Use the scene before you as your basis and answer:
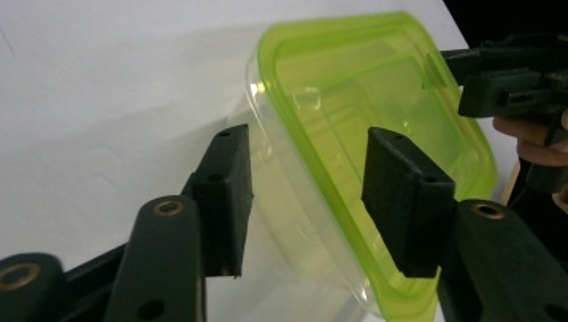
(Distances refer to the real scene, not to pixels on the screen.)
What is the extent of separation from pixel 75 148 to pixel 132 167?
0.019m

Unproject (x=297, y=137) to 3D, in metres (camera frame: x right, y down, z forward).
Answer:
(0.004, -0.007, 0.108)

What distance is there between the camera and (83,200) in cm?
10.8

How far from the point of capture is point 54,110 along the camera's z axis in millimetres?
112

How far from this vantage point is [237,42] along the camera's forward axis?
0.177 m

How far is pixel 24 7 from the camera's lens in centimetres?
11.7

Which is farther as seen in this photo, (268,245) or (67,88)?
(268,245)

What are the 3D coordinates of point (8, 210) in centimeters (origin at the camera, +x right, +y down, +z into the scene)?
(-7.7, 1.4, 9.6)

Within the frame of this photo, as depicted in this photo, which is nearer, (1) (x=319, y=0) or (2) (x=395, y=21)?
(2) (x=395, y=21)

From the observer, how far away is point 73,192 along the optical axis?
4.23 inches

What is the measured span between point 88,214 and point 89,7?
81mm

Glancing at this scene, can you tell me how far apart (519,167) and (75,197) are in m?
0.484

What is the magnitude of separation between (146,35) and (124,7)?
0.56 inches

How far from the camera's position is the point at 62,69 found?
118mm

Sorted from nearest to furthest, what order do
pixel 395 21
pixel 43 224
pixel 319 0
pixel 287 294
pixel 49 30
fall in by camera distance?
pixel 43 224 → pixel 49 30 → pixel 287 294 → pixel 395 21 → pixel 319 0

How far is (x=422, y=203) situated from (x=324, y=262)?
96mm

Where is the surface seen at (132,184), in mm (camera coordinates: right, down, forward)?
(-53, 8, 120)

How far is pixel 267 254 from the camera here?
0.144 m

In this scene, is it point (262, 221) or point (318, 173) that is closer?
point (318, 173)

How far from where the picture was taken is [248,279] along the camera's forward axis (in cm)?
13.4

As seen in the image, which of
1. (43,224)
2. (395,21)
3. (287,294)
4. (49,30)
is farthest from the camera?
(395,21)

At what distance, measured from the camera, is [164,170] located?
12.9cm

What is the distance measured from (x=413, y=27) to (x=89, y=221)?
18.5cm
